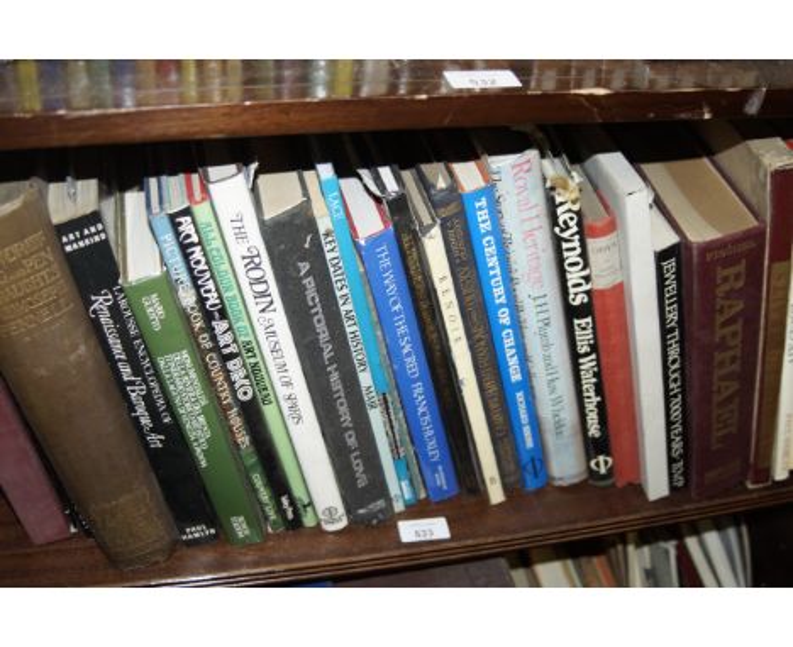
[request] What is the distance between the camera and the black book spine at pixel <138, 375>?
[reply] 1.190 m
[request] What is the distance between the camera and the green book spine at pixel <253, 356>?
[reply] 1.198 m
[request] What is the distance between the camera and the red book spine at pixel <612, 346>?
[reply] 1.249 m
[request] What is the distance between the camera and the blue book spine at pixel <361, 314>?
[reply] 1.197 m
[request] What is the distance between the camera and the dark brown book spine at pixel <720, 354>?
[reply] 1.235 m
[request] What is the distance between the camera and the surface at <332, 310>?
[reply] 1.185 m
